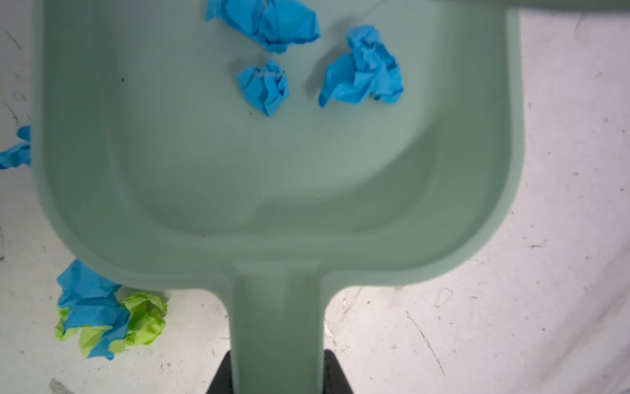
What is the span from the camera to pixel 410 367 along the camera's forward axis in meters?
0.15

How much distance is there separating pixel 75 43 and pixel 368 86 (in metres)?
0.10

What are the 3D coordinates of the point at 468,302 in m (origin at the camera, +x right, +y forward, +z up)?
(0.074, 0.147, -0.048)

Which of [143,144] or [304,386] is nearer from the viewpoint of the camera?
[304,386]

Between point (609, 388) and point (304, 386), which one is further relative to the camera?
point (609, 388)

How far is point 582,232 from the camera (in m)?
0.14

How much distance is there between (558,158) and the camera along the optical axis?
13.5 centimetres

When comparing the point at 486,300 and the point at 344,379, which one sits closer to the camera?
the point at 344,379

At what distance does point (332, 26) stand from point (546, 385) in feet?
0.66

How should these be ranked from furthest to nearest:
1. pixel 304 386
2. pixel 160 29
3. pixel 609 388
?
pixel 609 388 → pixel 160 29 → pixel 304 386

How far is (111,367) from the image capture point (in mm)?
133

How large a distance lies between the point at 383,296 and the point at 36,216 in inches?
6.50

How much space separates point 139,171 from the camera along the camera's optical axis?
0.325ft

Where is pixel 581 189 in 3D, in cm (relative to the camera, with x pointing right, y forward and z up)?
(11.5, 13.9, 0.3)

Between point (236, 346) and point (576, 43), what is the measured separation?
6.35 inches

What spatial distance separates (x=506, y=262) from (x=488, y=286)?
0.01m

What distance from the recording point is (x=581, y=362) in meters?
0.16

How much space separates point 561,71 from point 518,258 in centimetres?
7.5

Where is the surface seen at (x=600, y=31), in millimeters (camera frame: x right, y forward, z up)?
(108, 125, 59)

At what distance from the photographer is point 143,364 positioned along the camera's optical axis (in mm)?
135

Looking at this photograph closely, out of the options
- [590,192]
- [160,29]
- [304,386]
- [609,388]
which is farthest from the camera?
[609,388]

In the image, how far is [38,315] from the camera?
4.82 inches

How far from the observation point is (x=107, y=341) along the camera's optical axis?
10.1 centimetres
